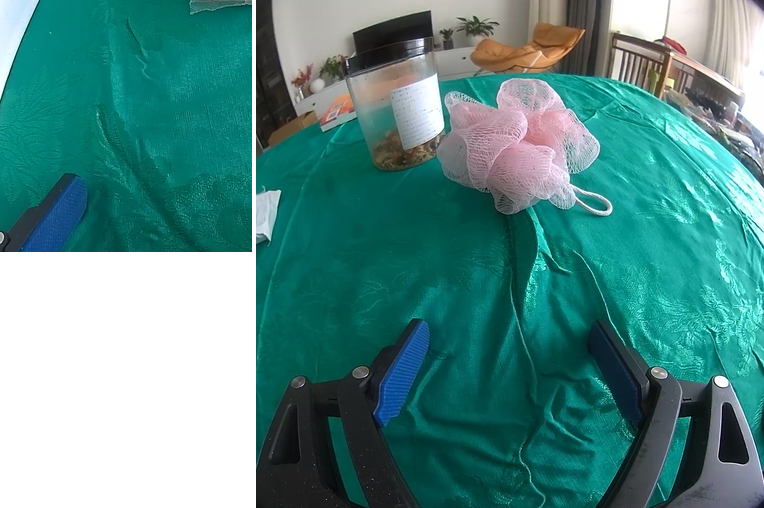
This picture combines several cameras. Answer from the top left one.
Operator: So how far is the spot at pixel (137, 13) from the spot at pixel (86, 49)?
a: 3.3 inches b: 1.6 inches
Robot: b
Operator: So how far is the spot at pixel (110, 93) from the spot at pixel (162, 248)?
a: 3.1 inches b: 1.5 inches c: 4.6 inches d: 2.2 inches
Robot: a
Operator: So how far is the spot at pixel (50, 105) from the spot at pixel (64, 141)?
a: 10.4 inches b: 1.0 inches c: 2.2 inches d: 4.8 inches
Robot: b
